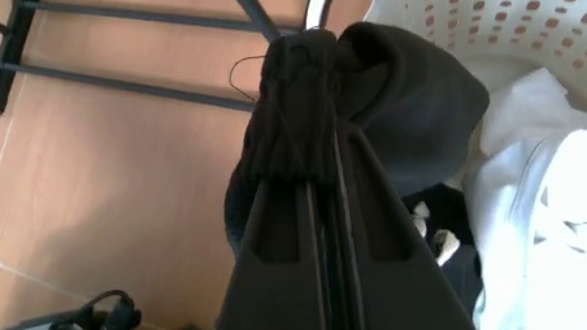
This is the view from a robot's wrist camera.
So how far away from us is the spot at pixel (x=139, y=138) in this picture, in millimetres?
896 millimetres.
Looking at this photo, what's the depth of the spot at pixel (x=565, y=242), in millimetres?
358 millimetres.
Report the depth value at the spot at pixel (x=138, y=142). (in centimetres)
89.5 centimetres.
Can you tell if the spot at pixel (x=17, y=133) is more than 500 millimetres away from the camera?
Yes.
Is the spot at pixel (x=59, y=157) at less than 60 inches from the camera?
Yes.
